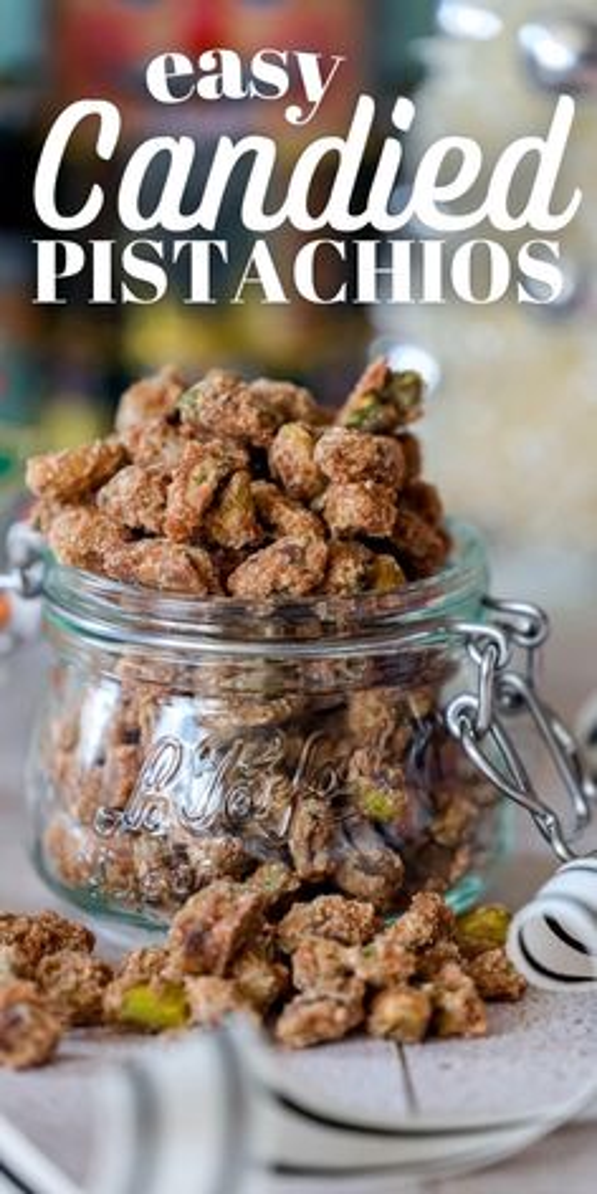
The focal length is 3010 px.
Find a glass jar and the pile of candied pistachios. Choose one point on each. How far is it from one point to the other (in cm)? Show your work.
Glass jar: pixel (256, 742), depth ≈ 61.1 cm
Pile of candied pistachios: pixel (246, 492), depth ≈ 60.5 cm
Difference across the image ≈ 5.1 cm
Depth difference = 61.1 − 60.5 = 0.6 cm
Straight-line distance = √(difference across the image² + depth difference²) = √(5.1² + 0.6²) = 5.1 cm
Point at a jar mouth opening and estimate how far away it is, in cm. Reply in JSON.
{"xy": [259, 618], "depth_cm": 60.6}
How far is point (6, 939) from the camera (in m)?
0.594
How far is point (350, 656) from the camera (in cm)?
61.3
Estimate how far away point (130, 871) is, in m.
0.618
